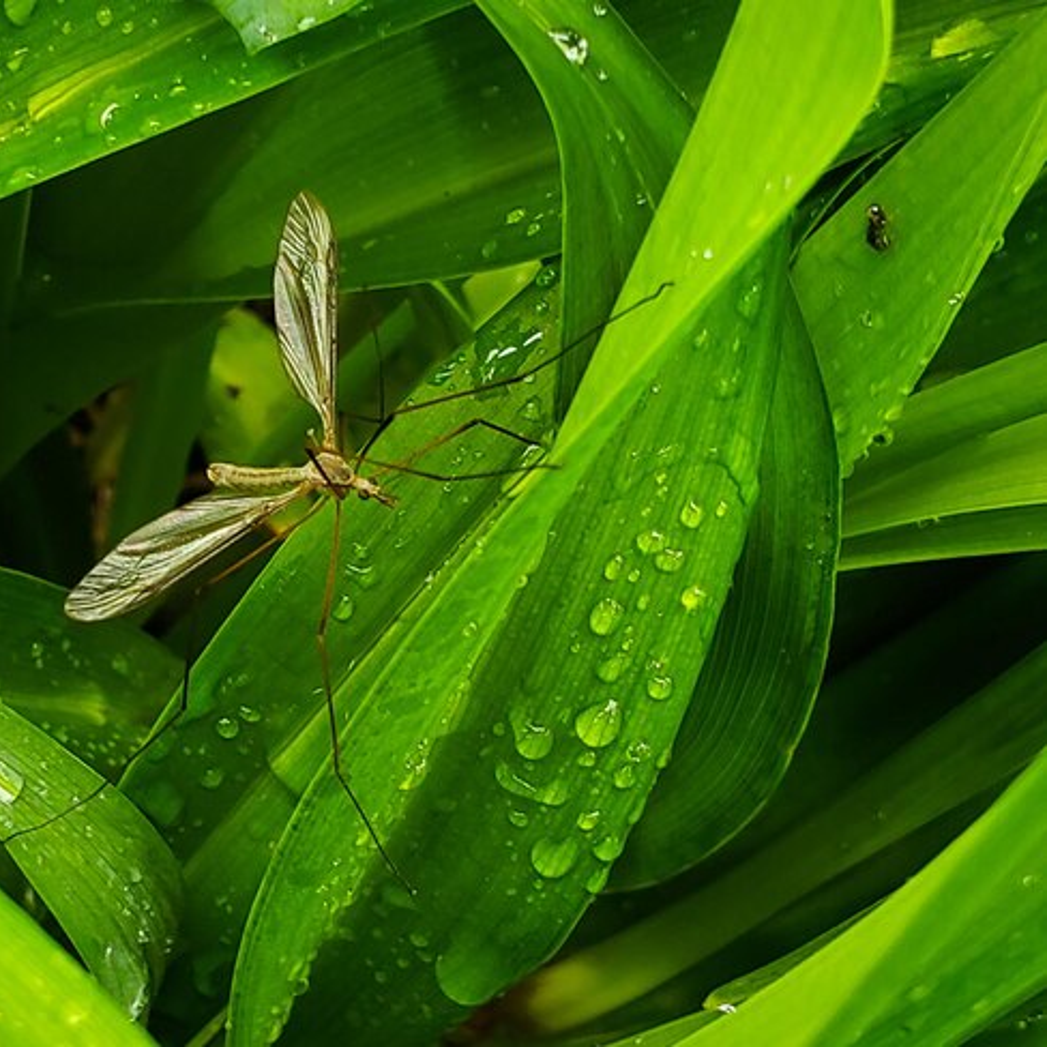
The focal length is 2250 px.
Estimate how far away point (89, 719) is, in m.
0.187
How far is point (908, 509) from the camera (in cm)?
17.5
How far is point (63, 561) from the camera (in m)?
0.236
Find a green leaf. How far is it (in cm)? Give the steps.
Pixel: (747, 627)
Endpoints: (691, 863), (799, 318)
Span in pixels = sqrt((799 - 691)**2 + (863 - 318)**2) = 556 px
Physical span ~ 4.3 cm
Distance from the camera = focal length * physical span / span in pixels = 2250 * 4.3 / 556 = 17.4 cm
